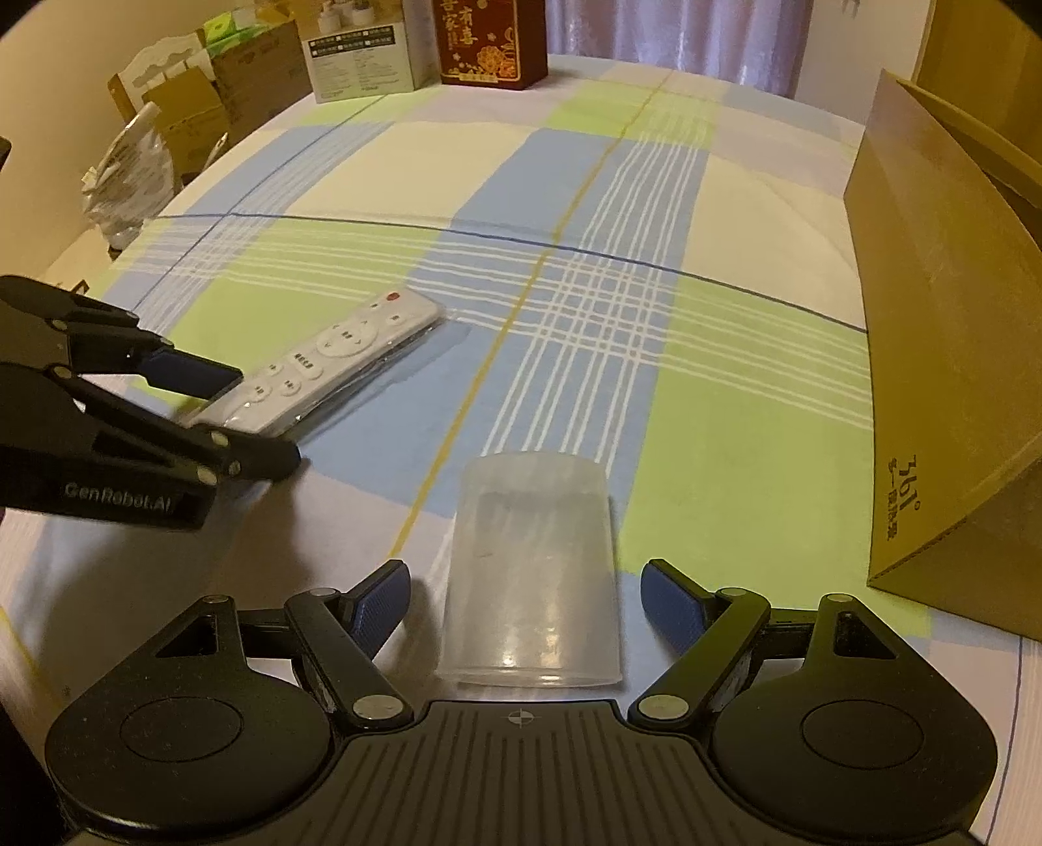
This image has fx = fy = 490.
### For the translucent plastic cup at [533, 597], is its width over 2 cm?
yes

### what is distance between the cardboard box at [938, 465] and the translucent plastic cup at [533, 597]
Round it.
15 cm

